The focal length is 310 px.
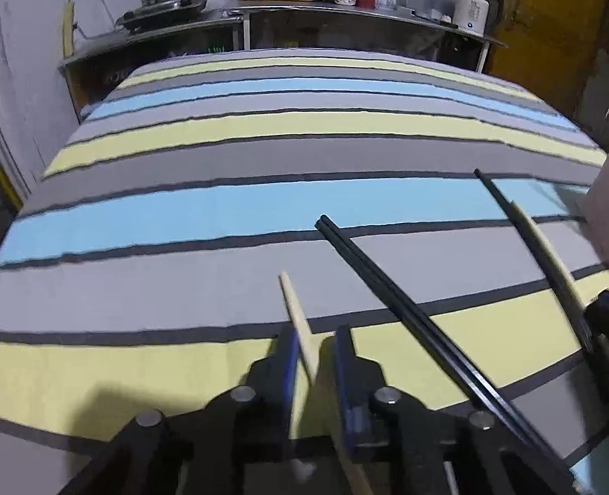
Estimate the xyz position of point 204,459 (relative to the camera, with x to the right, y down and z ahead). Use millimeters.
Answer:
(-23, 46, 54)

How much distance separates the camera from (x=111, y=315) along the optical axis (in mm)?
128

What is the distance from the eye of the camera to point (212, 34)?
0.897 m

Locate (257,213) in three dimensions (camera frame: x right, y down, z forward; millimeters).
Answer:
(-27, -20, 175)

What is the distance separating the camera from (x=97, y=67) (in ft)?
2.950

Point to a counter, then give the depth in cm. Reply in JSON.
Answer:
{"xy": [280, 5], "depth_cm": 85.6}

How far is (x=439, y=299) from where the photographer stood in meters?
0.140

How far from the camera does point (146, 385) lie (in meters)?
0.109

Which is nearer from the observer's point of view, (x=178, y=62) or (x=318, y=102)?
(x=318, y=102)

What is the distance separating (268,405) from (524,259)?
0.566ft

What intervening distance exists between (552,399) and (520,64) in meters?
1.696

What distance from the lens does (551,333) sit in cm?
12.5

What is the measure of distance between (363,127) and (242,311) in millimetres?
189

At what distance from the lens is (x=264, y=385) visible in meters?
0.086

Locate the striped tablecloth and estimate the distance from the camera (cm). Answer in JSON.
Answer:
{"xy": [221, 206], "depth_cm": 17.7}

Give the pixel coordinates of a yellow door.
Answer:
(553,5)

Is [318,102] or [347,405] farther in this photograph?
[318,102]

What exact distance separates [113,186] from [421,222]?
21.1 cm

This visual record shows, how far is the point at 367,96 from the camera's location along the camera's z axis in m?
0.298

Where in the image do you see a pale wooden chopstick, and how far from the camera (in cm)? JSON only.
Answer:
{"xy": [294, 307], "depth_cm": 13.5}

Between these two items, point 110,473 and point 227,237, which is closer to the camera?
point 110,473
